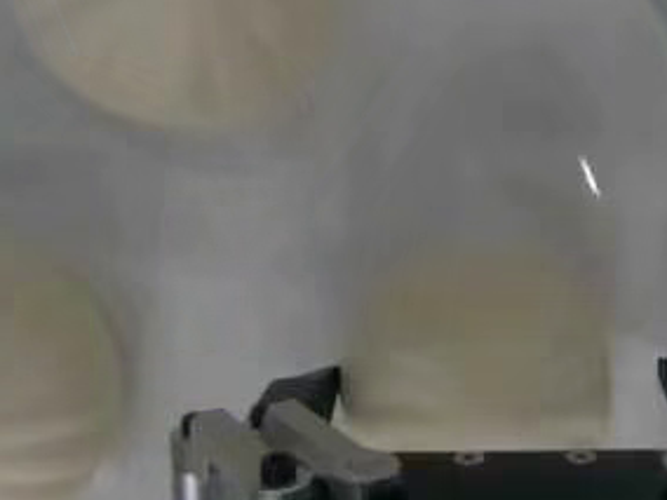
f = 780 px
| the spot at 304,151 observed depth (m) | 0.227 |
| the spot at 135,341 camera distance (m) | 0.232 |
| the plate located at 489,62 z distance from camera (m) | 0.222 |
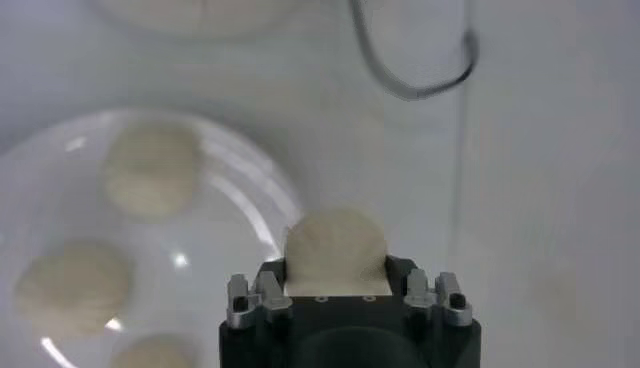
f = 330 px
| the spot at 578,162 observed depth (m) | 0.522 |
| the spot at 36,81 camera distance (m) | 0.296 |
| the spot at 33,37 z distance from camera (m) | 0.296 |
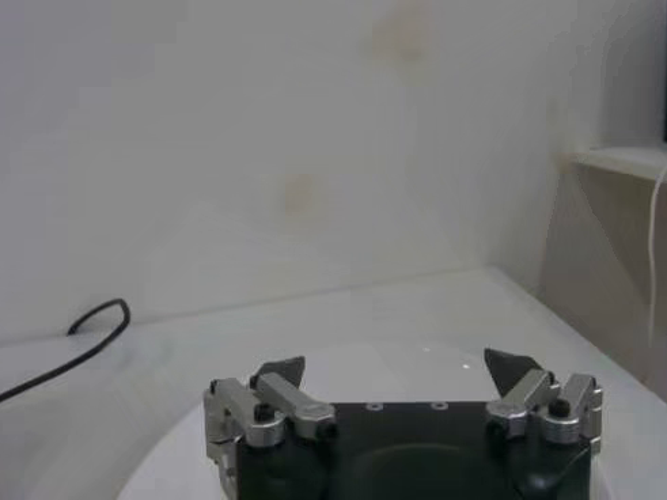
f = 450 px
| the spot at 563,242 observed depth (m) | 0.669 |
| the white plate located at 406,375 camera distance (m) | 0.404 |
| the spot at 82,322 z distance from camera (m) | 0.621 |
